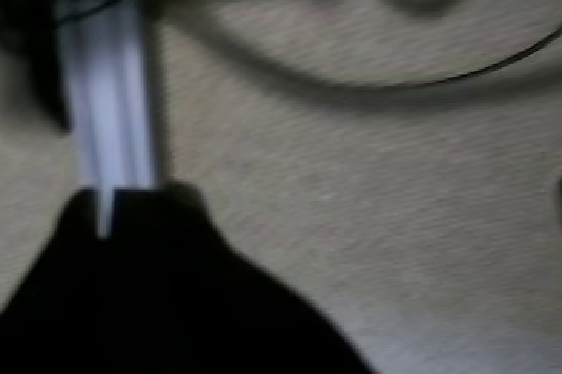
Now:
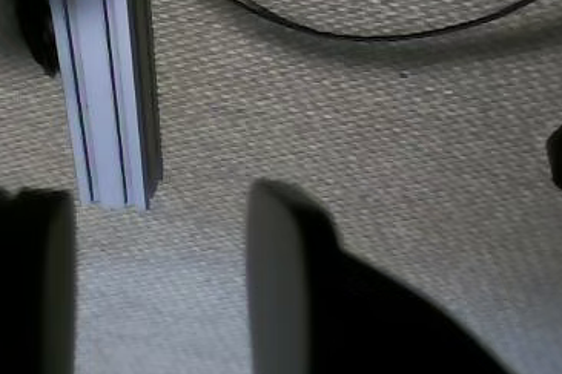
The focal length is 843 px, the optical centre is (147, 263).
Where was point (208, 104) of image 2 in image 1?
[219, 158]
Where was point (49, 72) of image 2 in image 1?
[62, 132]
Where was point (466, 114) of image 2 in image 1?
[477, 160]
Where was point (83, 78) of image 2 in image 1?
[97, 137]
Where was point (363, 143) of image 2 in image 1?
[375, 191]
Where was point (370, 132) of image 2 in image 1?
[383, 180]
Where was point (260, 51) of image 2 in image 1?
[271, 104]
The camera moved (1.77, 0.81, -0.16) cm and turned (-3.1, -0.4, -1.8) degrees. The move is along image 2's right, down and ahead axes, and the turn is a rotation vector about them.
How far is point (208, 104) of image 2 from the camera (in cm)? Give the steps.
Same point in image 1: (219, 158)
Lens distortion: small
Without the rotation = (219, 158) rotated by (3.1, 0.4, 1.8) degrees = (230, 114)
Parallax in x = 230 - 208 = 22 px
Pixels from centre = 230 - 147 = 83 px
Depth = (focal length · move right - pixels from centre · move ahead) / parallax = (843 · 1.77 - 83 · (-0.16)) / 22 = (1492.11 - (-13.28)) / 22 = 1505.39 / 22 = 68.4 cm
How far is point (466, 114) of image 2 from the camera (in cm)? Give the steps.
Same point in image 1: (477, 160)
Lens distortion: small
Without the rotation = (477, 160) rotated by (3.1, 0.4, 1.8) degrees = (490, 124)
Parallax in x = 490 - 466 = 24 px
Pixels from centre = 490 - 147 = 343 px
Depth = (focal length · move right - pixels from centre · move ahead) / parallax = (843 · 1.77 - 343 · (-0.16)) / 24 = (1492.11 - (-54.88)) / 24 = 1546.99 / 24 = 64.5 cm
